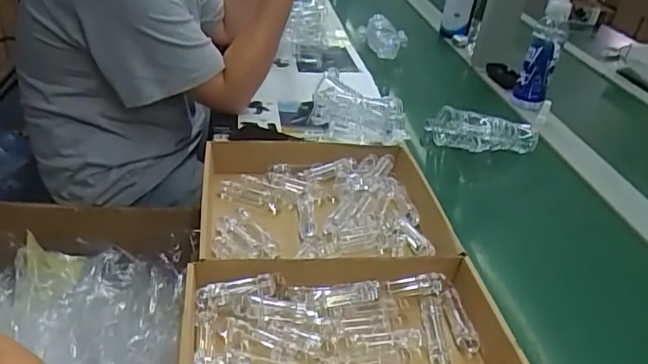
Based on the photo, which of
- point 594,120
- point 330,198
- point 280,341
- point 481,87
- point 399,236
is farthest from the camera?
point 594,120

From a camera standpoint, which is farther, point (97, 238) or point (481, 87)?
point (481, 87)

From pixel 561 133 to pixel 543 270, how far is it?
0.901 feet

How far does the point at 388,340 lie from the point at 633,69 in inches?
52.50

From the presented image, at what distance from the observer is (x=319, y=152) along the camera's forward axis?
0.806 metres

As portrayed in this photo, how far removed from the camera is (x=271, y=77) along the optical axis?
126.6 centimetres

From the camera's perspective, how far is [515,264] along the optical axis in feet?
3.504

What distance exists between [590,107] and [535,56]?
2.032 ft

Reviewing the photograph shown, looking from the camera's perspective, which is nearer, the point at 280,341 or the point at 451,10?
the point at 280,341

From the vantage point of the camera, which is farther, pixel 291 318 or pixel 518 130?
pixel 518 130

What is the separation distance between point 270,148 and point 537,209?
556 millimetres

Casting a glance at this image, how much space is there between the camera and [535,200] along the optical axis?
101.8 cm

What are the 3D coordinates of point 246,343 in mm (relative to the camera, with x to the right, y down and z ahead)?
(-77, 160, 510)

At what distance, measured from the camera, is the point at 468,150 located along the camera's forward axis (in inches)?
38.80

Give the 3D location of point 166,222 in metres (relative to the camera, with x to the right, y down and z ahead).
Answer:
(-0.268, 0.069, 0.883)

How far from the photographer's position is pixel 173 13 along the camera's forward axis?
0.831 meters

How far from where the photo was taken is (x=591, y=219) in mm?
988

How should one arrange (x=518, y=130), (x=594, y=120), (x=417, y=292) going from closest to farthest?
(x=417, y=292)
(x=518, y=130)
(x=594, y=120)

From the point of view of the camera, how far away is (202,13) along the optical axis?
1.255 metres

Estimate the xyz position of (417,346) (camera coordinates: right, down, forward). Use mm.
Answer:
(98, 172, 543)

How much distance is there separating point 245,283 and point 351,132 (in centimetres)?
38.0

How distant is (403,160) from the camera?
0.830m

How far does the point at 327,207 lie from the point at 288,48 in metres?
0.624
